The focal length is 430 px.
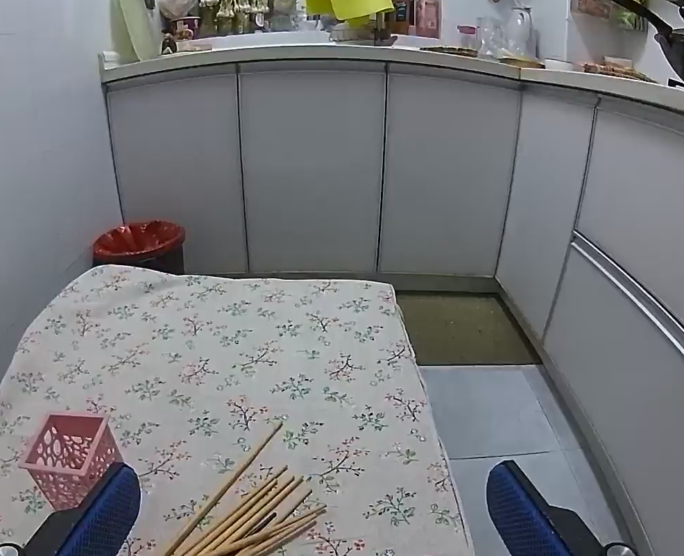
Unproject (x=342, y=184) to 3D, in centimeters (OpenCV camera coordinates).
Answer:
(0.3, -27.1, 122.6)

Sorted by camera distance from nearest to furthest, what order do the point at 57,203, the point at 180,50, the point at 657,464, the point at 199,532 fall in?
the point at 199,532 → the point at 657,464 → the point at 57,203 → the point at 180,50

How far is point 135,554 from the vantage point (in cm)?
30.5

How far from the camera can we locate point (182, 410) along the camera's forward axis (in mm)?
489

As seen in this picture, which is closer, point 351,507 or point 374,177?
point 351,507

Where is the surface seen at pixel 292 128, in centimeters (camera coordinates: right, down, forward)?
(-13.2, -42.3, 114.2)

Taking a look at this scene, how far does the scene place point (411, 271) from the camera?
1365mm

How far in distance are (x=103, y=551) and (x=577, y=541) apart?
0.110 m

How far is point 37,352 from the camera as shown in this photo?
0.540 meters

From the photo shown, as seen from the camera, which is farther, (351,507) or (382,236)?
(382,236)

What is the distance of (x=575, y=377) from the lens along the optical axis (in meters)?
0.868

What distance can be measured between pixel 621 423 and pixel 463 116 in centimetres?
89.4

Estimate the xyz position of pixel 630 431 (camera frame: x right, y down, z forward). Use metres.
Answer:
(0.556, 0.262, 0.639)

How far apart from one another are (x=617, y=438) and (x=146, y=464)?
0.825 meters

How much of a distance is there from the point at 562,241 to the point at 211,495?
940mm

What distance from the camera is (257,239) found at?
1286mm

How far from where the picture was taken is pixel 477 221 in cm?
128.9

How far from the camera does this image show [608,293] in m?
0.755

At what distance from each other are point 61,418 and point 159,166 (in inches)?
38.68

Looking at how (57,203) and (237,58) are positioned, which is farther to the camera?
(237,58)

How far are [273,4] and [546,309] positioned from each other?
1500mm

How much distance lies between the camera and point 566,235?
0.930 m

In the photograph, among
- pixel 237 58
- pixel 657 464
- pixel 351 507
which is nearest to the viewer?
pixel 351 507
